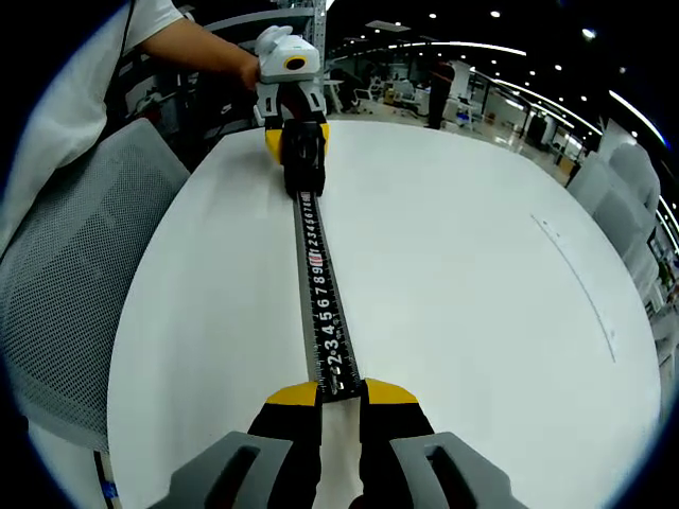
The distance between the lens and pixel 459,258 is 0.192 meters.
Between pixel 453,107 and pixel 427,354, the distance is 5.143 meters.
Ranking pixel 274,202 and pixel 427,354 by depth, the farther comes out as pixel 274,202.
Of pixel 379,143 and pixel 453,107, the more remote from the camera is pixel 453,107.
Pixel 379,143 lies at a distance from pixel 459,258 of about 0.330 meters.
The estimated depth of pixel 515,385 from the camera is 0.114 meters.
